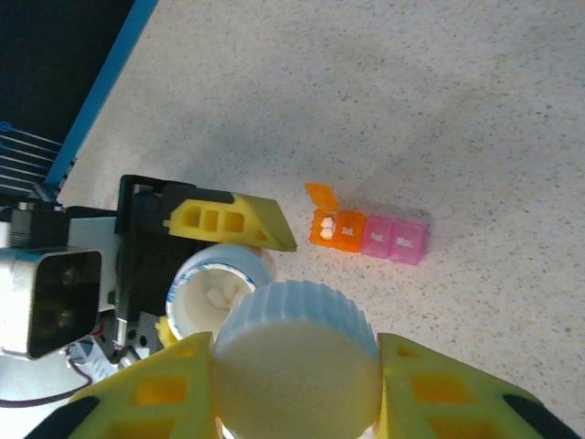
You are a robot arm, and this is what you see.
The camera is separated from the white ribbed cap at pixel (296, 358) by 3.0 inches.
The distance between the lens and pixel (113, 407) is 2.3 inches.
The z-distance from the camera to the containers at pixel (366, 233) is 13.8 inches.
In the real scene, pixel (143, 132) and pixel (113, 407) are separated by 22.7 inches, point to point.
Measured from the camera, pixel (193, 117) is 20.5 inches away.
